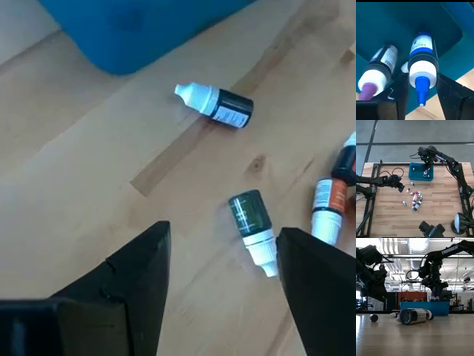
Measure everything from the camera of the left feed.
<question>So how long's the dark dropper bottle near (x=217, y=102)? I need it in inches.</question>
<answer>Approximately 1.9 in.</answer>
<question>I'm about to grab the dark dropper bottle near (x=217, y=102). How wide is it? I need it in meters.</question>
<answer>Approximately 0.018 m.</answer>
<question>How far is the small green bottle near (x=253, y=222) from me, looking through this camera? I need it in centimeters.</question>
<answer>Approximately 17.7 cm.</answer>
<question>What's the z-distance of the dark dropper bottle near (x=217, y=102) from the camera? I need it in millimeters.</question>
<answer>Approximately 190 mm.</answer>
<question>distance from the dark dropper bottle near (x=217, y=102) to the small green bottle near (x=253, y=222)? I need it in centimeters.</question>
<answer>Approximately 7.4 cm.</answer>
